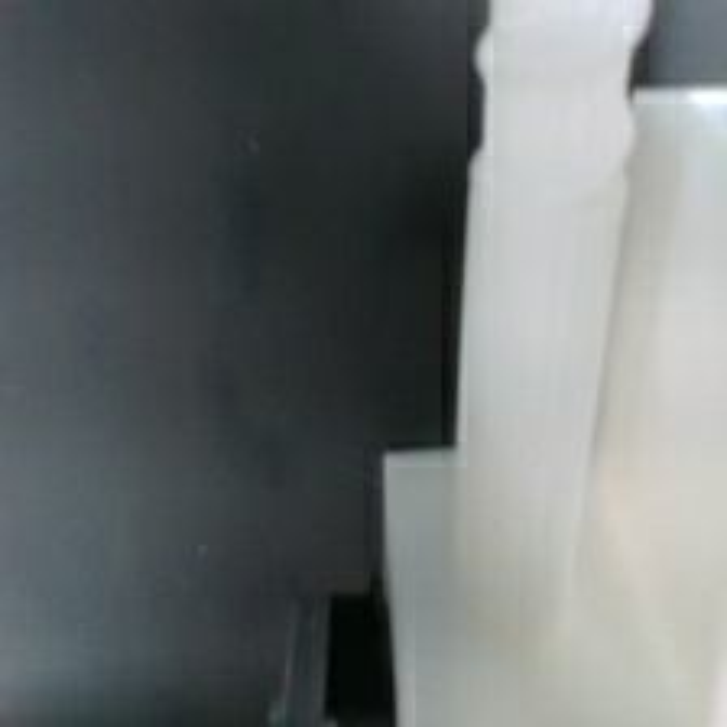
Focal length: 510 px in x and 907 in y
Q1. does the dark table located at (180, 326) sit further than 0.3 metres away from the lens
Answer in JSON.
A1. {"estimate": false}

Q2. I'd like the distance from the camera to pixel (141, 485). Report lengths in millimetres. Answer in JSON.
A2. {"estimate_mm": 132}

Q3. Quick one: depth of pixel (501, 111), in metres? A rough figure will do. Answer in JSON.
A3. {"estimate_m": 0.11}

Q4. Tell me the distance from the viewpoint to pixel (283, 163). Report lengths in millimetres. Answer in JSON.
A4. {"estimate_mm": 113}

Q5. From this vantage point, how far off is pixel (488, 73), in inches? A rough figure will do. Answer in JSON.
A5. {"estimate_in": 4}

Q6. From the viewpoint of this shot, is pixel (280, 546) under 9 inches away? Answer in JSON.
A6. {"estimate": true}

